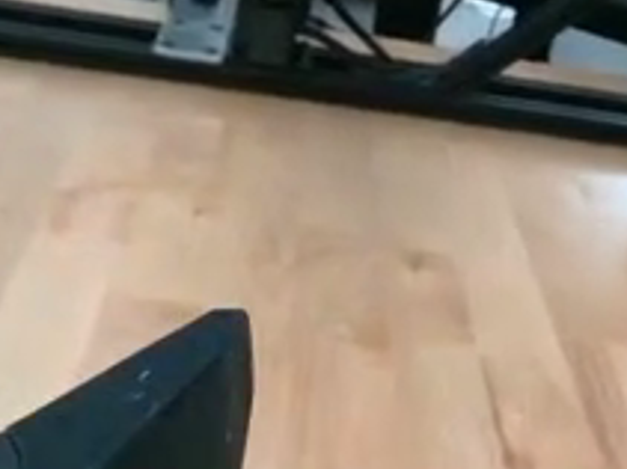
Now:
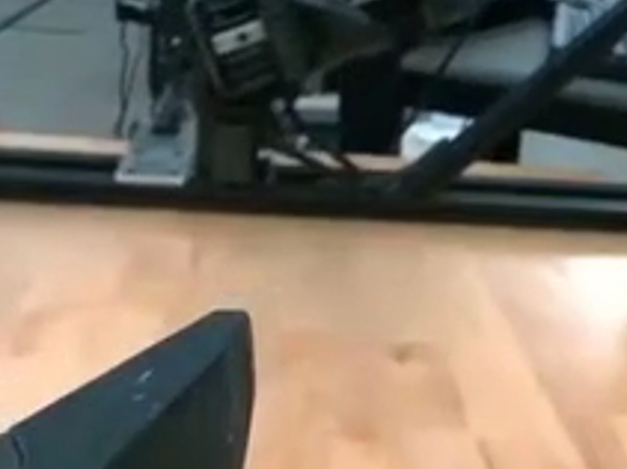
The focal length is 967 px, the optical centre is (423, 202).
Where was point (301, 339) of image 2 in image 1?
[320, 237]
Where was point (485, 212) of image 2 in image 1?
[514, 116]
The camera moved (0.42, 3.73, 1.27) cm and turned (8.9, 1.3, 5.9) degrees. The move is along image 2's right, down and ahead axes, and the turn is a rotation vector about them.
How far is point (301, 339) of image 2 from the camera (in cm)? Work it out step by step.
Match in image 1: (320, 237)
Lens distortion: small
Without the rotation = (320, 237) rotated by (-8.9, -1.3, -5.9) degrees = (308, 401)
Shift in y = 401 - 339 = 62 px
Pixels from centre = 401 - 202 = 199 px
Depth = (focal length * move down - pixels from centre * move ahead) / shift = (967 * 3.73 - 199 * 1.27) / 62 = (3606.91 - 252.73) / 62 = 3354.18 / 62 = 54.1 cm
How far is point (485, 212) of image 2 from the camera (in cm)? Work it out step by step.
Match in image 1: (514, 116)
Lens distortion: small
Without the rotation = (514, 116) rotated by (-8.9, -1.3, -5.9) degrees = (490, 259)
Shift in y = 259 - 212 = 47 px
Pixels from centre = 259 - 202 = 57 px
Depth = (focal length * move down - pixels from centre * move ahead) / shift = (967 * 3.73 - 57 * 1.27) / 47 = (3606.91 - 72.39) / 47 = 3534.52 / 47 = 75.2 cm
